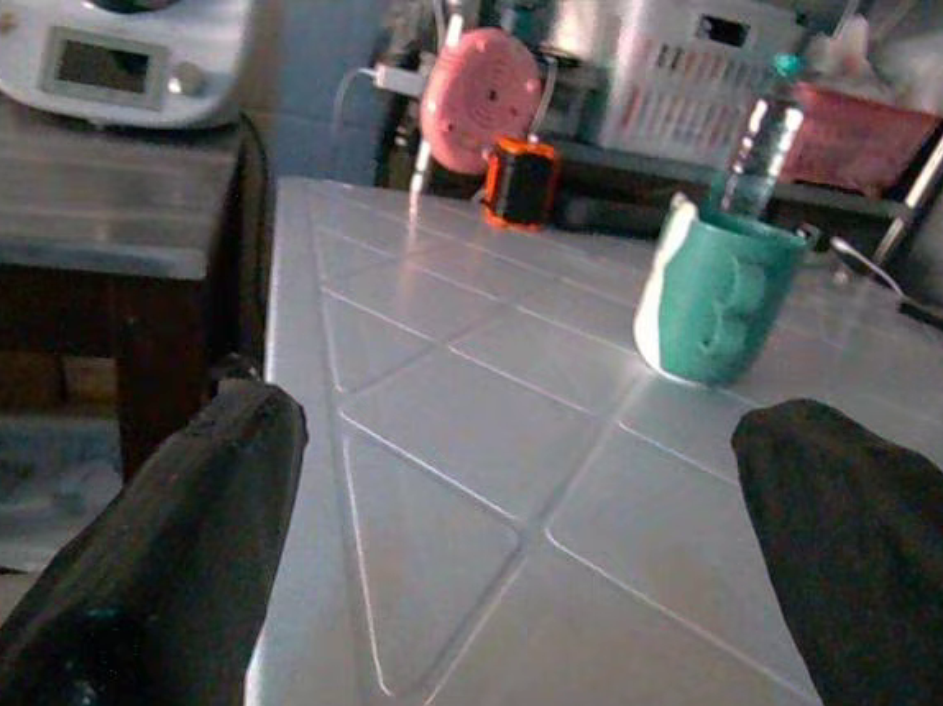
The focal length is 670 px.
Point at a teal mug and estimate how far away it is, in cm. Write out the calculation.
Location: (723, 270)
Opposite edges: (649, 276), (773, 320)
Span in pixels = sqrt((773 - 649)^2 + (320 - 276)^2) = 132 px
Physical span: about 7.3 cm
Depth = focal length * physical span / span in pixels = 670 * 7.3 / 132 = 37.1 cm
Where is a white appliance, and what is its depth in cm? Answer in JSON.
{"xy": [155, 64], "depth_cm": 74.2}
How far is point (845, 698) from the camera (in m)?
0.075
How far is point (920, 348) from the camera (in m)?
0.593
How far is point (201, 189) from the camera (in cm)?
61.0
